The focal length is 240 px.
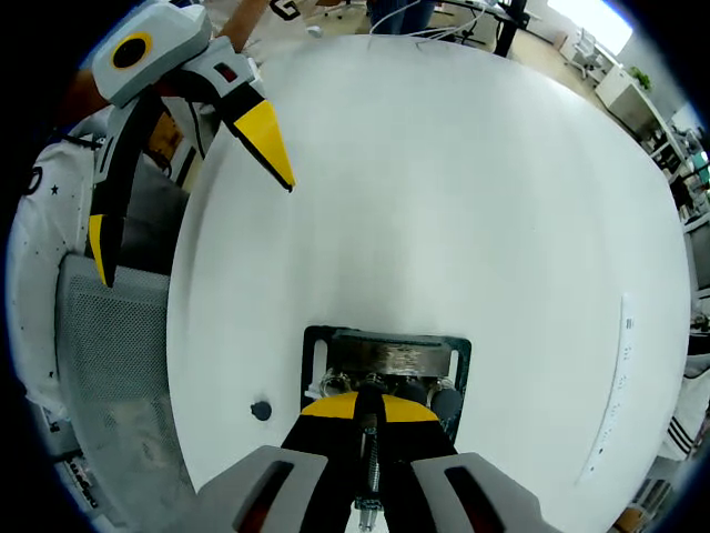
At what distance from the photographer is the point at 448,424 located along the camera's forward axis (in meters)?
0.165

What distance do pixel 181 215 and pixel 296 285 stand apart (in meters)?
0.275

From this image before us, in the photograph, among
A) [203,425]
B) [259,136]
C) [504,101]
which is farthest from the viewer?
[504,101]

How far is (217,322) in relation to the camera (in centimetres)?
19.4

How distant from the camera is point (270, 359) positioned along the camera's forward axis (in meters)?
0.188

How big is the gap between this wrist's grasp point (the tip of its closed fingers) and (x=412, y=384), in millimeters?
23

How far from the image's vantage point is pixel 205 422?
0.596 feet

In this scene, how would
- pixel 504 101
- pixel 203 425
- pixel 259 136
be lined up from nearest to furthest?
pixel 259 136, pixel 203 425, pixel 504 101

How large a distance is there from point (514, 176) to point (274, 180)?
25.2cm

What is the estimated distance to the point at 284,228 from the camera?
202 millimetres

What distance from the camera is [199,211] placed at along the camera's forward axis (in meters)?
0.212

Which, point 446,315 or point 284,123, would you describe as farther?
point 284,123

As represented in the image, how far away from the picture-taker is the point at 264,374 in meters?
0.186

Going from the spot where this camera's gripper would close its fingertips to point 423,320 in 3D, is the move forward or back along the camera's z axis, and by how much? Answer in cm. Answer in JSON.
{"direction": "forward", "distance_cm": 6.0}

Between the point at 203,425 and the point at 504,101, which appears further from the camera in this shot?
the point at 504,101

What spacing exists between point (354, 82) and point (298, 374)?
34.4 cm

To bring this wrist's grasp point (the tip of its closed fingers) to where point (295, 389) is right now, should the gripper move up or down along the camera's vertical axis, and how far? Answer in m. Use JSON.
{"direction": "down", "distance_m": 0.031}

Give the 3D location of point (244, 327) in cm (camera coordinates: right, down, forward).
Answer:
(-11.1, 4.1, 19.2)

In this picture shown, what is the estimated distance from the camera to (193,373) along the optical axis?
0.621 ft

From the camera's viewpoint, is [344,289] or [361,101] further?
[361,101]

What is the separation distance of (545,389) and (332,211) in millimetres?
274

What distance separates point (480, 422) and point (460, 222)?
7.28 inches

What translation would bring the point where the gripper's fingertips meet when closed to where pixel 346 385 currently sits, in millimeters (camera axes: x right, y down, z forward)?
(-16, 2, 10)

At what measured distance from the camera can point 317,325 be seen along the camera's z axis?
18.9 cm

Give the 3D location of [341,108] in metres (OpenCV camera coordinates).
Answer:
(-0.029, -0.202, 0.219)

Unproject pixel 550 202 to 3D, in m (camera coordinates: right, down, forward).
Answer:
(0.206, -0.089, 0.192)

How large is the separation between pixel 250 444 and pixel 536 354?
0.976ft
